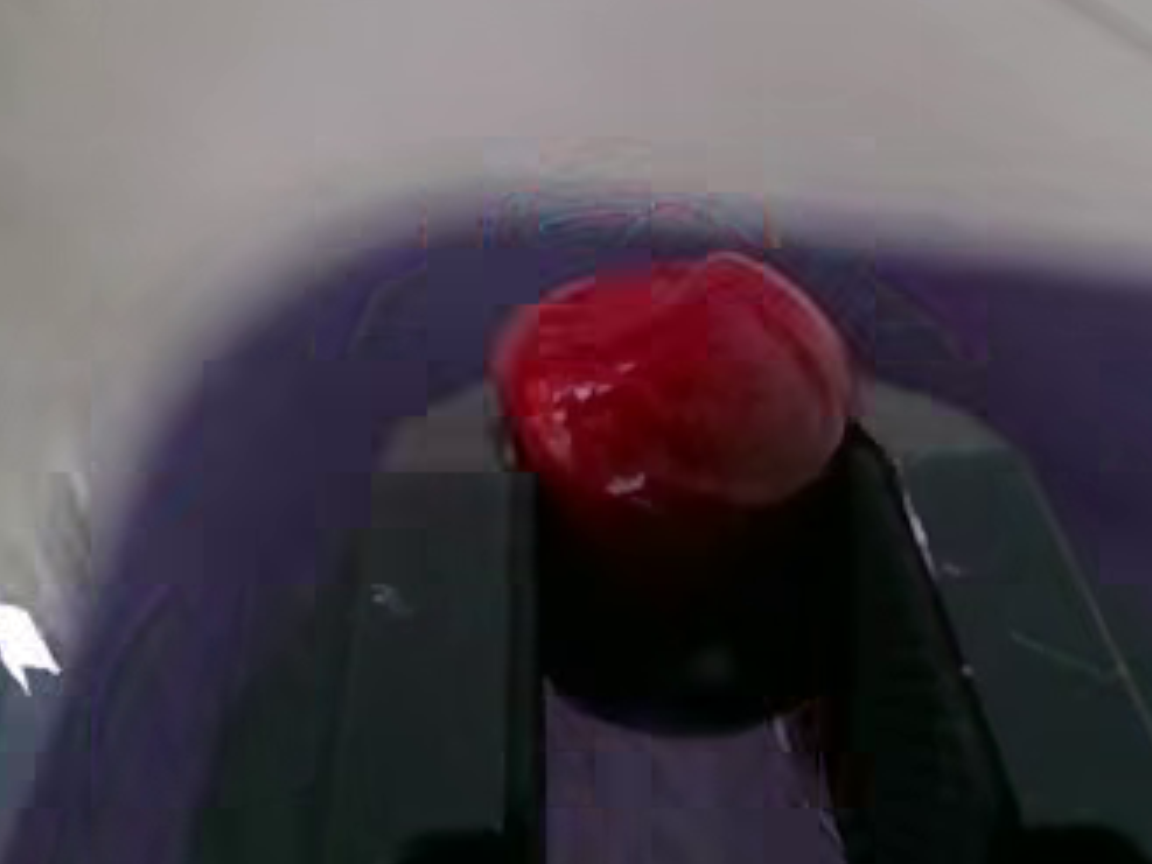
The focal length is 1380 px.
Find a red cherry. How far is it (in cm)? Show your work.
Location: (674, 393)
Endpoints: (512, 441), (849, 373)
Apparent size = √((849 − 512)² + (441 − 373)²) = 344 px
True size ≈ 2.0 cm
Distance = focal length × true size ÷ apparent size = 1380 × 2.0 ÷ 344 = 8.0 cm
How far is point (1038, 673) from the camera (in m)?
0.062
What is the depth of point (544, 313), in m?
0.085
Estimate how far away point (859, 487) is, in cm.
7.7
